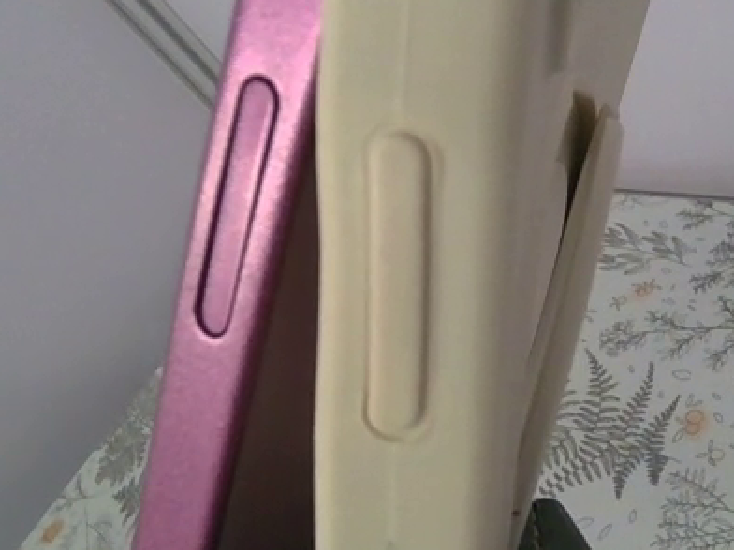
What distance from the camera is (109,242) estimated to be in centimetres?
74.4

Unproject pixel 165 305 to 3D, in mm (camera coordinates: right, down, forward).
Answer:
(-186, 29, 781)

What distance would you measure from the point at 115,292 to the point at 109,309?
1.6 cm

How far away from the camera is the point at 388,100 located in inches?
1.86

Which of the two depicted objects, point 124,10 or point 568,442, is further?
point 124,10

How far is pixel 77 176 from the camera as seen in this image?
0.72 m

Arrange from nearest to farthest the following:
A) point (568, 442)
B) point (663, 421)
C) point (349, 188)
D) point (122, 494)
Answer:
point (349, 188) < point (663, 421) < point (568, 442) < point (122, 494)

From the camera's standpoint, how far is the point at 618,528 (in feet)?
1.22

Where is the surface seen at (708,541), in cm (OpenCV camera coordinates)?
(15.1, 11.8, 34.1)

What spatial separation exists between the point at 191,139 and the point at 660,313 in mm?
495

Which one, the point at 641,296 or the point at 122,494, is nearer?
the point at 641,296

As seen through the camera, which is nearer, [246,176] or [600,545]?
[246,176]

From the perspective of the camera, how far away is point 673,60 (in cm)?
39.7

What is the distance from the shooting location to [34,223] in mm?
705

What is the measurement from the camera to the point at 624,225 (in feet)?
1.62

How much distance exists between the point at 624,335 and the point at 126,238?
48.1cm

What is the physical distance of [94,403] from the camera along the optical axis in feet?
2.47

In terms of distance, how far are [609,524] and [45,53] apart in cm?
57.9

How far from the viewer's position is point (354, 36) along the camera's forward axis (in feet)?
0.15

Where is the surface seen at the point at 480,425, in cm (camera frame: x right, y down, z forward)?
(0.7, 1.0, 5.1)

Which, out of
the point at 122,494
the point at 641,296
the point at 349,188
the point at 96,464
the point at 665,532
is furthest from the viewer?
the point at 96,464

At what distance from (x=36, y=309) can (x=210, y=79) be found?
0.26m

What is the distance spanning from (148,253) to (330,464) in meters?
0.74
